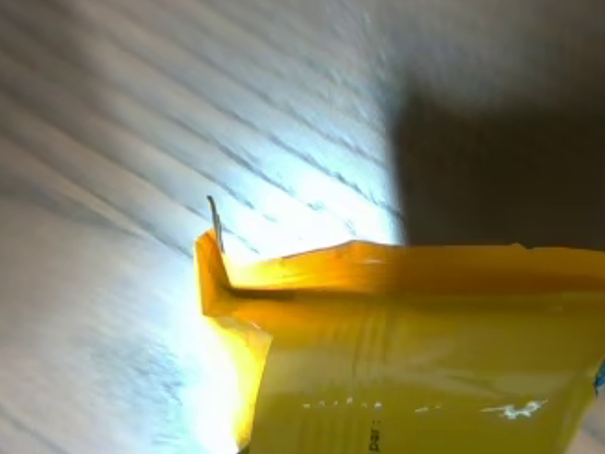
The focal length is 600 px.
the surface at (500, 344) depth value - 7.1 centimetres
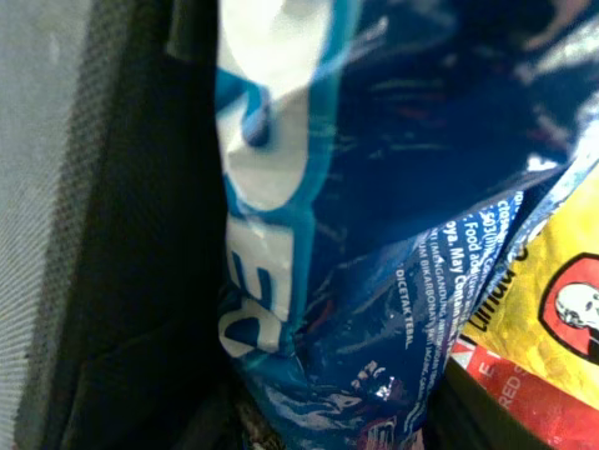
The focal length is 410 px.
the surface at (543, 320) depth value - 6.4 centimetres
